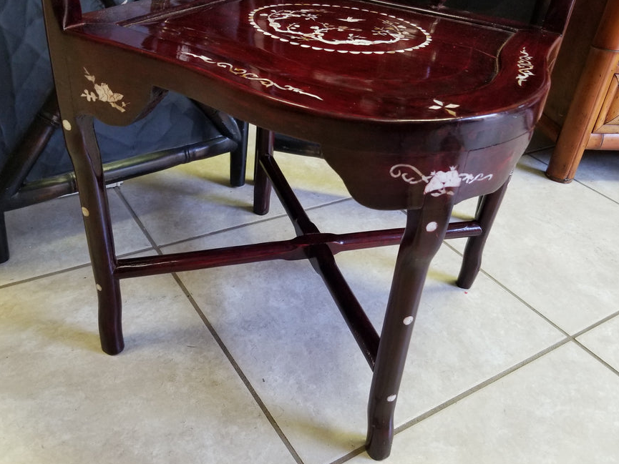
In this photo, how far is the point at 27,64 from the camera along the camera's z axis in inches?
35.8

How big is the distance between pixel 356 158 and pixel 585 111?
42.3 inches

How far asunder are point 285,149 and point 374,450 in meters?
0.68

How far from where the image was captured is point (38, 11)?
88 cm

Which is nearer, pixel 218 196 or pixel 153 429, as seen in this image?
pixel 153 429

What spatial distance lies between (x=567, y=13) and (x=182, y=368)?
28.1 inches

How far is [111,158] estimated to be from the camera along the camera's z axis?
1061 millimetres

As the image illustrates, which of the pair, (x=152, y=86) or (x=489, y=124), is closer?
(x=489, y=124)

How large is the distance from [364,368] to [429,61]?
0.46m

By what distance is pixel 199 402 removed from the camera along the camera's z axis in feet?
2.57

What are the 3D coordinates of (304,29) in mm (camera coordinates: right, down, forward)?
(-6, -242, 679)

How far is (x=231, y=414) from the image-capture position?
0.77 meters

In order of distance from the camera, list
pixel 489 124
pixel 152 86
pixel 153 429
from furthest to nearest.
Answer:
pixel 153 429, pixel 152 86, pixel 489 124

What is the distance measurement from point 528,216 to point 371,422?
2.43 feet

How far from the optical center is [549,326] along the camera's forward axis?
966 millimetres

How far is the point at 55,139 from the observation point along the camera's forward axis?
979mm

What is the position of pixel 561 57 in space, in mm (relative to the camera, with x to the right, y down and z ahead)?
(642, -445, 1432)

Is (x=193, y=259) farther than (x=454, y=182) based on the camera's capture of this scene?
Yes

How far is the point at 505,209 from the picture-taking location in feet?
4.22

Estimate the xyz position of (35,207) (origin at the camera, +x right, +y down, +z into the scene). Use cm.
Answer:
(-54, -5, 114)

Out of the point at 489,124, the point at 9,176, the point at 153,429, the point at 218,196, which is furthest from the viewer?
the point at 218,196

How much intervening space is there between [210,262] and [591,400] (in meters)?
0.59

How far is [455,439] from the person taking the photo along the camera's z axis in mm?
761
